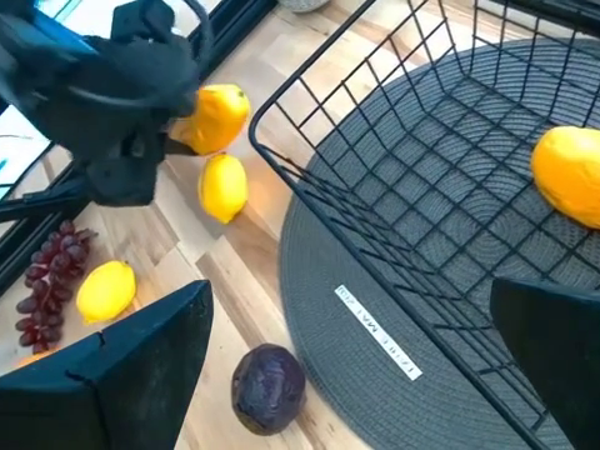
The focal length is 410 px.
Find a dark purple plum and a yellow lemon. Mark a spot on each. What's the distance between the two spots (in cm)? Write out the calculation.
Dark purple plum: pixel (268, 383), depth ≈ 30.2 cm
Yellow lemon: pixel (106, 291), depth ≈ 43.0 cm
Difference in the image plane ≈ 19.3 cm
Depth difference = 43.0 − 30.2 = 12.8 cm
Total distance = √(difference in the image plane² + depth difference²) = √(19.3² + 12.8²) = 23.2 cm
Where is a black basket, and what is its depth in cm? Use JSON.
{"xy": [421, 129], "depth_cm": 38.2}
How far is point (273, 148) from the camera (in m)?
0.46
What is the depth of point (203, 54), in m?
0.36
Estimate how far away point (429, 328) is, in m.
0.19
